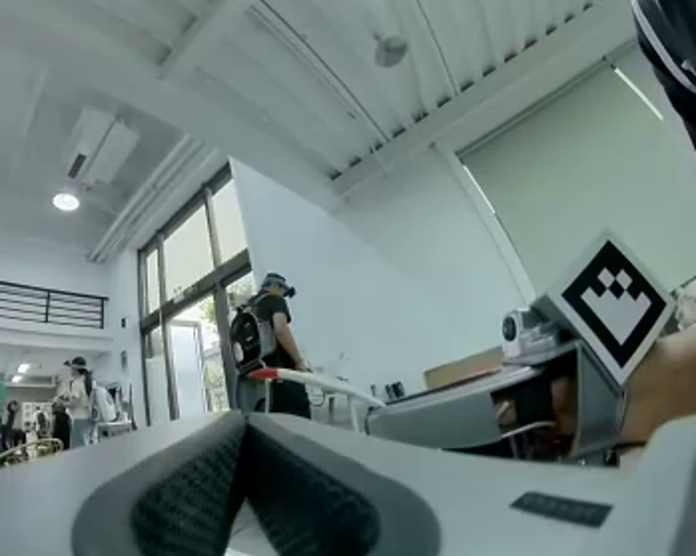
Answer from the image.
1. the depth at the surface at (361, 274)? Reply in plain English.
Somewhere near 279 cm.
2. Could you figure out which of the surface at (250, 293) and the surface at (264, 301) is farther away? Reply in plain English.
the surface at (250, 293)
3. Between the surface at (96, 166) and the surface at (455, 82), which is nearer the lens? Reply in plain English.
The surface at (455, 82) is closest.
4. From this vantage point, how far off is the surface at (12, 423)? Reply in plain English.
Approximately 209 cm.
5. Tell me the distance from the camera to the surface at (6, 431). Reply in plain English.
I'd estimate 196 cm.
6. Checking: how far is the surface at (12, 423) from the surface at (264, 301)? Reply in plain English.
My estimate is 399 cm.
